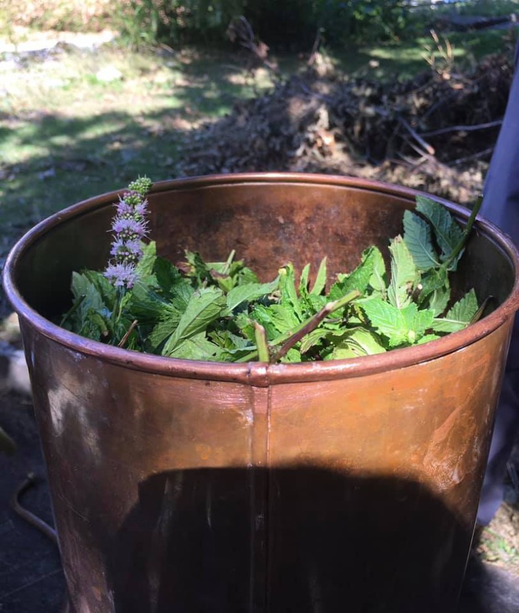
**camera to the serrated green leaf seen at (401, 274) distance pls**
Around 78.9 centimetres

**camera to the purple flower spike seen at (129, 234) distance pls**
Around 73.5 centimetres

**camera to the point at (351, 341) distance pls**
Around 70.1 centimetres

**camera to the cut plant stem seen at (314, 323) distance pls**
Around 61.4 centimetres

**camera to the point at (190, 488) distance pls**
Around 63.0 centimetres

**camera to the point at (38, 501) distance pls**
Around 107.0 centimetres

